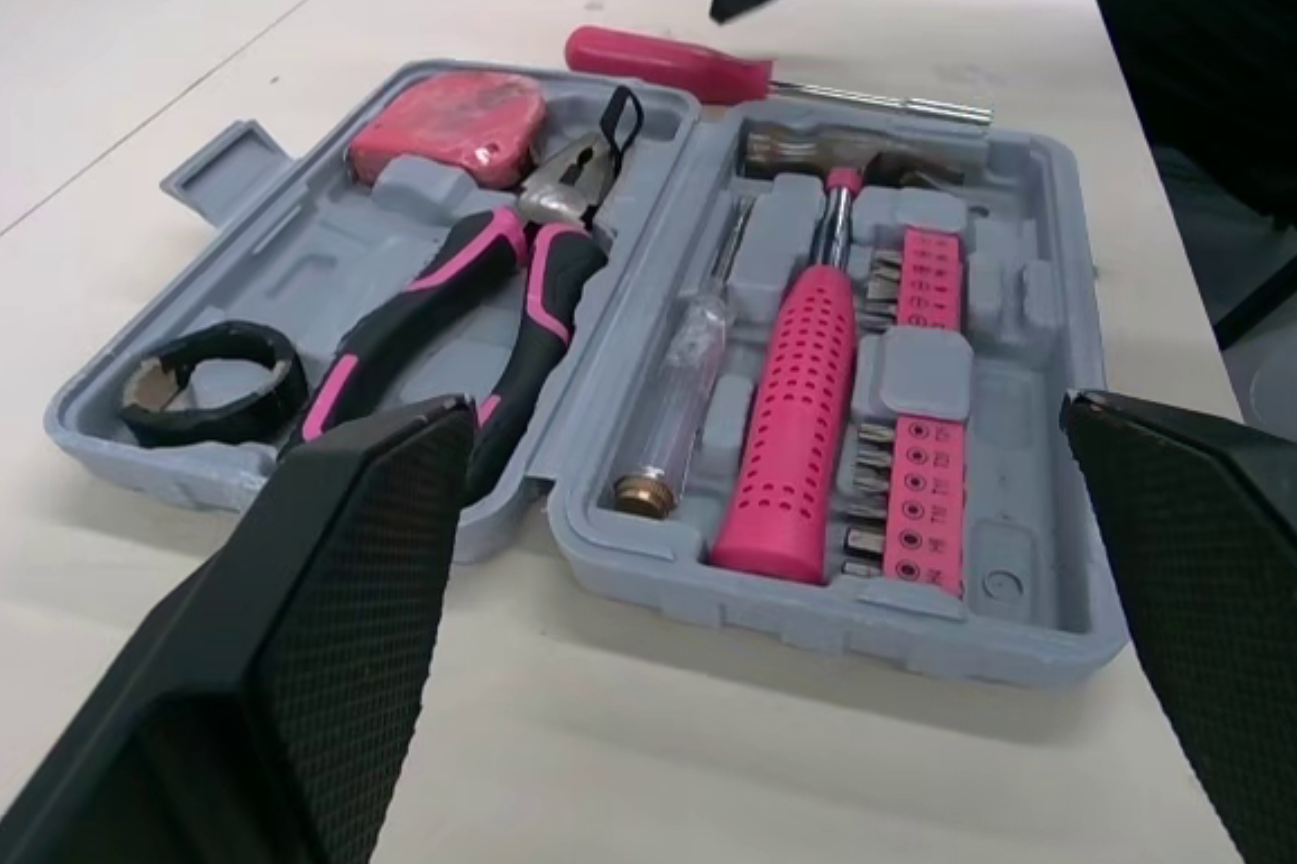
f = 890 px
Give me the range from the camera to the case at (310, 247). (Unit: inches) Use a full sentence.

The case at (310, 247) has a depth from the camera of 10.7in.

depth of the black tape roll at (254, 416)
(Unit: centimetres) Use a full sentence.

From the lens, the black tape roll at (254, 416) is about 21.3cm away.

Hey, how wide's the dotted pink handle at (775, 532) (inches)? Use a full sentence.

In reality, the dotted pink handle at (775, 532) is 0.8in wide.

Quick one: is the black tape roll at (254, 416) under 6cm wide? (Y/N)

Y

